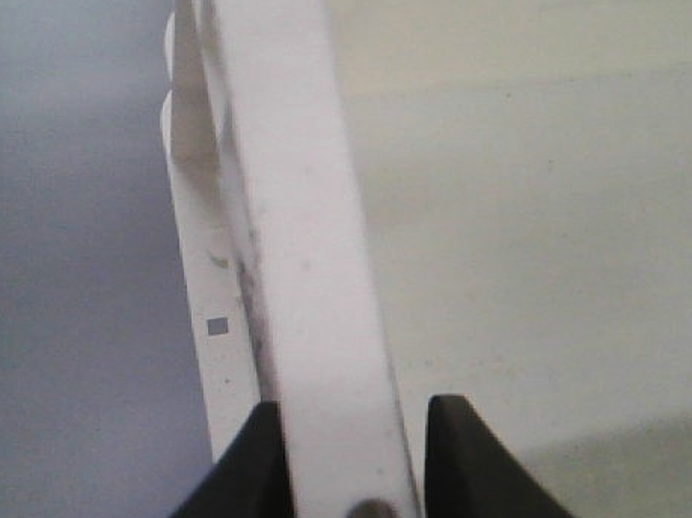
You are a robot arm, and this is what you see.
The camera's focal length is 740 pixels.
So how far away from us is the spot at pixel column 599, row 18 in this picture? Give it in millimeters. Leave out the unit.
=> 307
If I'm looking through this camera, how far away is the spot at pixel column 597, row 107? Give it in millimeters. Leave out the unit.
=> 358
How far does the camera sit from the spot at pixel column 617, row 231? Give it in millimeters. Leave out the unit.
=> 349
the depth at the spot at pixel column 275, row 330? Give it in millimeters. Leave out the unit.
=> 93
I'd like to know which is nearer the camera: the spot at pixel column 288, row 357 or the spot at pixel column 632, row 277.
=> spot at pixel column 288, row 357
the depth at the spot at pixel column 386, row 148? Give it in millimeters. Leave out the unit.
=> 331
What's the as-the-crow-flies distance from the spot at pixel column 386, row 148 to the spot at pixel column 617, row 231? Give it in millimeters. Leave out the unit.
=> 118
